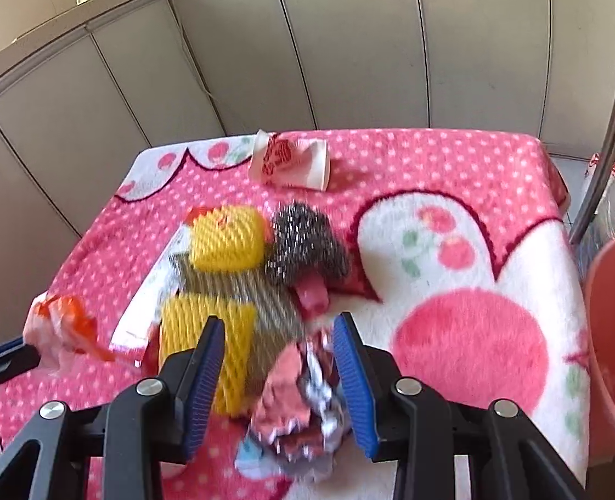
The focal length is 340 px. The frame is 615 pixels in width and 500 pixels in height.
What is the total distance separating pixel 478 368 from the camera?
0.617 feet

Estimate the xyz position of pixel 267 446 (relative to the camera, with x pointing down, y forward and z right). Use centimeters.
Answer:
(10.2, 15.4, -1.8)

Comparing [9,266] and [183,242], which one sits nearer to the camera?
[183,242]

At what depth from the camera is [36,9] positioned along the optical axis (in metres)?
0.736

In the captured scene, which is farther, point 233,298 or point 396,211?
point 396,211

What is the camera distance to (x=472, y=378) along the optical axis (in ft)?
0.607

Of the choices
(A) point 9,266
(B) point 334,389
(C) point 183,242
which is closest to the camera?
(B) point 334,389

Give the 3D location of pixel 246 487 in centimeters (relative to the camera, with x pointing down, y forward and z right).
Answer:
(14.6, 16.8, -3.4)

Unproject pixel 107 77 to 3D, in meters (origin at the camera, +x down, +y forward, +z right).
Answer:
(-0.463, 0.701, -0.528)

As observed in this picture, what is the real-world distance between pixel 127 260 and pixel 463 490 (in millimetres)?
355

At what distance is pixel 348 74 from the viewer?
0.954 meters

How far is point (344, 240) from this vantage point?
0.280 meters

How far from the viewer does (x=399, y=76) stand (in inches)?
35.80

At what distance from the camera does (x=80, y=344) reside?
172mm

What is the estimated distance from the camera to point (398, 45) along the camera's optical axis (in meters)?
0.828

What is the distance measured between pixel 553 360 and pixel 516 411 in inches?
5.79

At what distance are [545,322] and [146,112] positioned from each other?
1.042m

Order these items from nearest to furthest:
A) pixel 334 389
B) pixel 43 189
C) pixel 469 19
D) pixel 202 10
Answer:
pixel 334 389, pixel 43 189, pixel 469 19, pixel 202 10

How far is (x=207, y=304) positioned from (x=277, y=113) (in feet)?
3.521

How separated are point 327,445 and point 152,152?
45.3cm

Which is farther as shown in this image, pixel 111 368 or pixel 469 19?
pixel 469 19

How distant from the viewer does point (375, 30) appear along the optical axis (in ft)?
2.660

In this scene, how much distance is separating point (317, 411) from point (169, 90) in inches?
42.67
